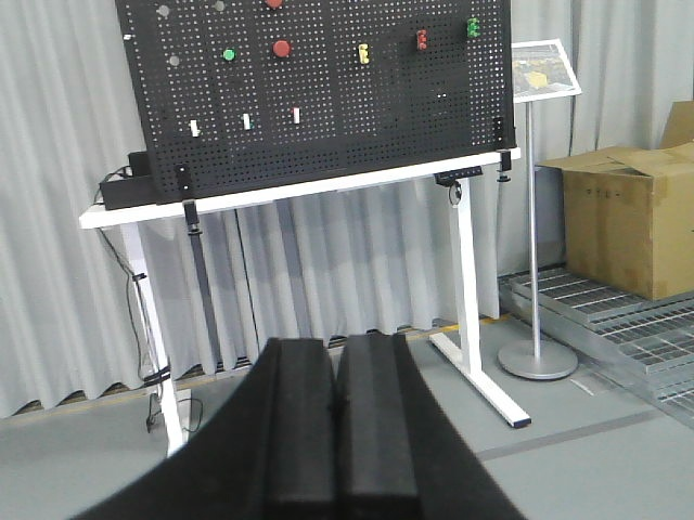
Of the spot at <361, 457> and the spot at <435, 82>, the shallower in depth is the spot at <361, 457>.
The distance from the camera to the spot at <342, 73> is 1.3 m.
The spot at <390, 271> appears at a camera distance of 2.3 m.
